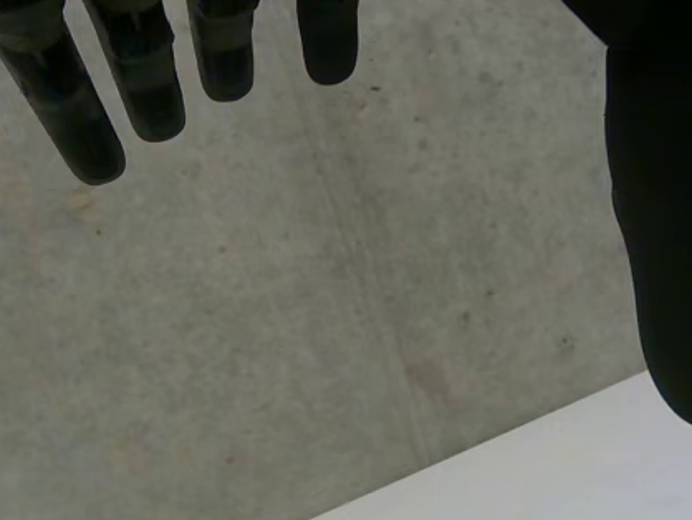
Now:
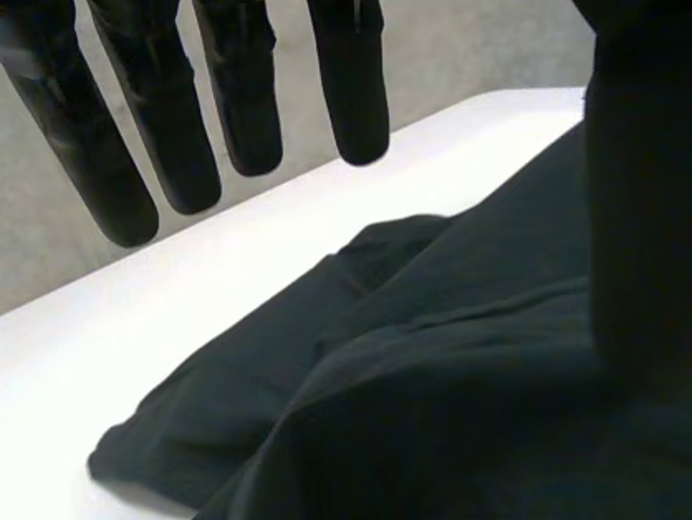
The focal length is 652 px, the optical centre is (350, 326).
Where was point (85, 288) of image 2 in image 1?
[419, 490]
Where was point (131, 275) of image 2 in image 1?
[466, 483]
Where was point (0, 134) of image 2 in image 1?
[361, 343]
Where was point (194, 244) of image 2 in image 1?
[528, 453]
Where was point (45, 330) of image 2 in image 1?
out of view
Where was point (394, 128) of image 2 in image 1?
out of view
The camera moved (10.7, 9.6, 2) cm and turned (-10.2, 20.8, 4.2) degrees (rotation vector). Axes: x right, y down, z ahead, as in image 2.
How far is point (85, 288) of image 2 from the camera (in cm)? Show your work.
Match in image 1: (419, 490)
Lens distortion: small
Corrected for the turn = (419, 490) rotated by (10.2, -20.8, -4.2) degrees = (187, 375)
Parallax in x = 187 − 85 = 102 px
Pixels from centre = 187 − 350 = -163 px
Depth = (focal length × move right − pixels from centre × move ahead) / parallax = (652 × 10.7 − (-163) × 2) / 102 = (6976.4 − (-326)) / 102 = 7302.4 / 102 = 71.6 cm
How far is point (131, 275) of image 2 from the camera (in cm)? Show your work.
Match in image 1: (466, 483)
Lens distortion: small
Corrected for the turn = (466, 483) rotated by (10.2, -20.8, -4.2) degrees = (233, 363)
Parallax in x = 233 − 131 = 102 px
Pixels from centre = 233 − 350 = -117 px
Depth = (focal length × move right − pixels from centre × move ahead) / parallax = (652 × 10.7 − (-117) × 2) / 102 = (6976.4 − (-234)) / 102 = 7210.4 / 102 = 70.7 cm
